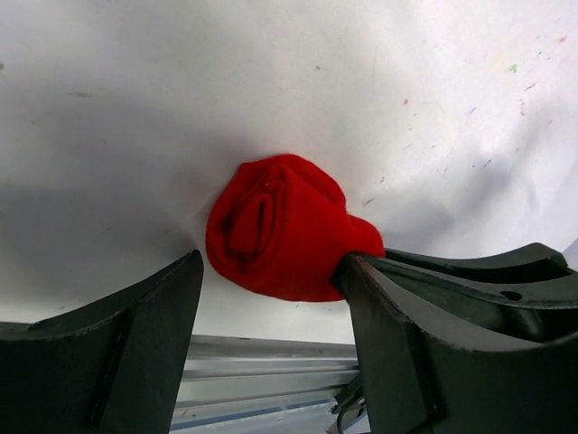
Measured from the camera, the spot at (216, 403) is 9.8 inches away.
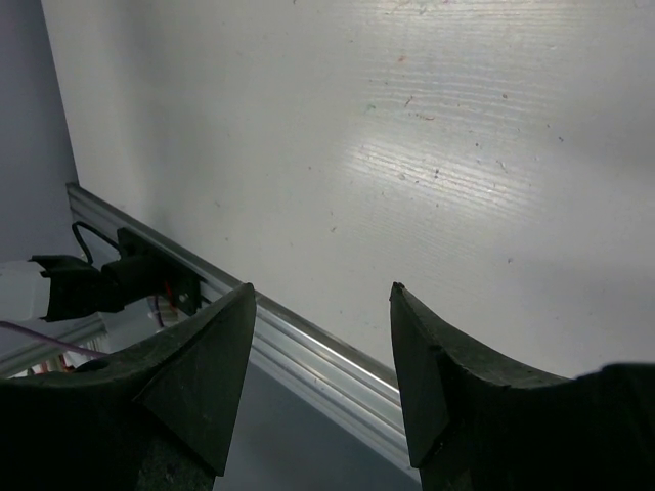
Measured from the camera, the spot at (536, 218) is 9.4 inches away.
